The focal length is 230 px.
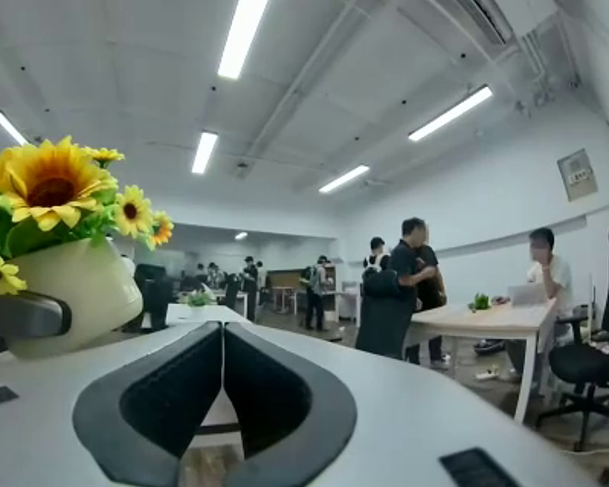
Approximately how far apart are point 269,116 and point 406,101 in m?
2.18

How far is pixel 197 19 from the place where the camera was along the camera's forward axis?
5.133 feet

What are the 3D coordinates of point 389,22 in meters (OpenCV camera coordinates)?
(1.121, -2.278, 1.900)

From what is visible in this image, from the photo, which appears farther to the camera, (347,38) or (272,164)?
(272,164)

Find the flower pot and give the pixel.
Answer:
(55, 258)

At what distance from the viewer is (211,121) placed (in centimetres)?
329.6

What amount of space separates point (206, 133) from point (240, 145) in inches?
66.92

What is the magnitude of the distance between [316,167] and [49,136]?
5.90 metres

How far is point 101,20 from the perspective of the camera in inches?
43.98

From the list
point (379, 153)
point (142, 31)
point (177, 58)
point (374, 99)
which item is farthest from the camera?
point (379, 153)

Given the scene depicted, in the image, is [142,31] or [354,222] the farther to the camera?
[354,222]

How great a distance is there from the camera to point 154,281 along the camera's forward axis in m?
2.12

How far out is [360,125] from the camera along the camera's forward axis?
3.73 m

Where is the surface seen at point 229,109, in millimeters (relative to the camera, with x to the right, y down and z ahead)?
(-1074, -2099, 3080)

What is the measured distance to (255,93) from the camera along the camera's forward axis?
2.85 m

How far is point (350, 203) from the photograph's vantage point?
608.9 cm

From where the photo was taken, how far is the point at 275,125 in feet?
11.57

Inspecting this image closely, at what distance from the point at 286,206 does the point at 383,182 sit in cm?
231.7
